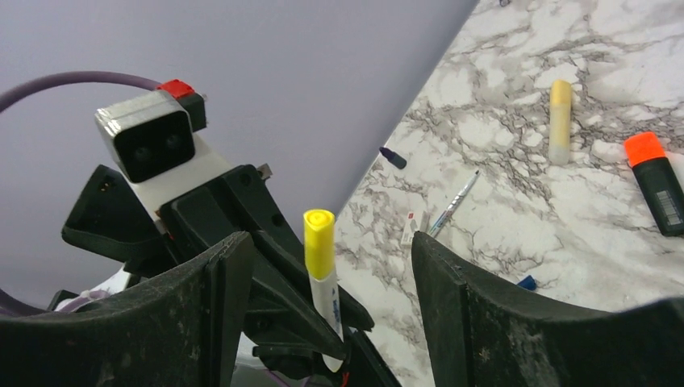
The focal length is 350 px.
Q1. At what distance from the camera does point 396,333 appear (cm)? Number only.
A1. 48.4

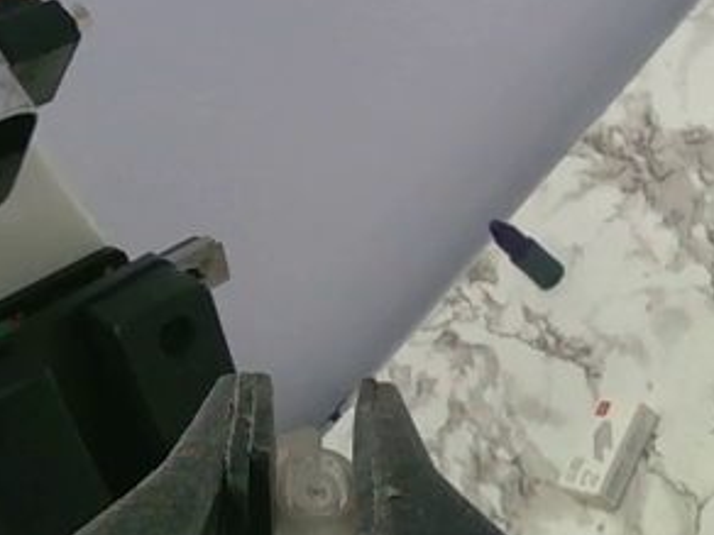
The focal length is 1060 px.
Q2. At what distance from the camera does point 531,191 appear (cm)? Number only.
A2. 81.0

